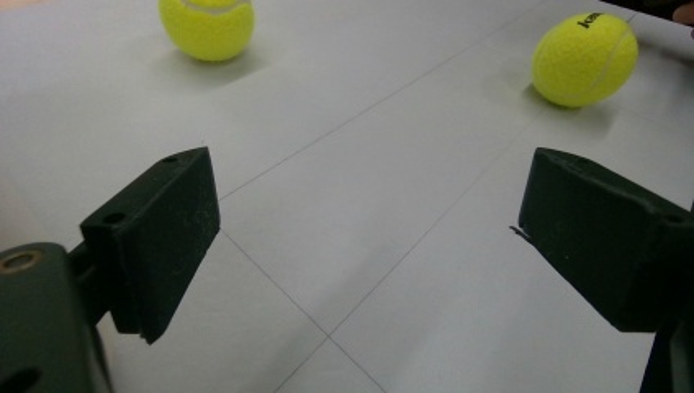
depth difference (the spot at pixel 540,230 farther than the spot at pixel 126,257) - 2.6 centimeters
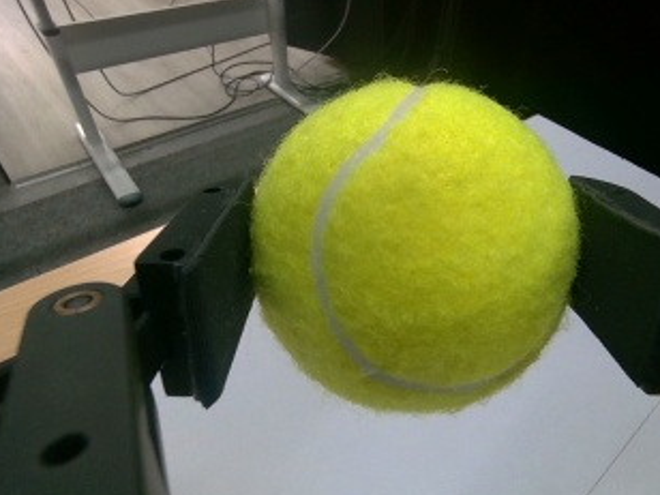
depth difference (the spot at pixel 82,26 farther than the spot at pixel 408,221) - 140.8 centimeters
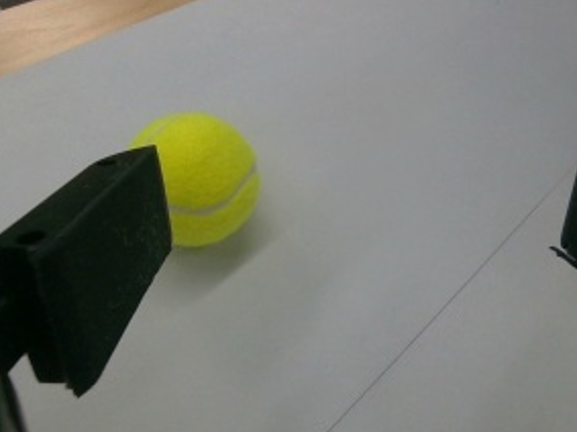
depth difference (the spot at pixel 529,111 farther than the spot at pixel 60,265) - 25.0 centimeters
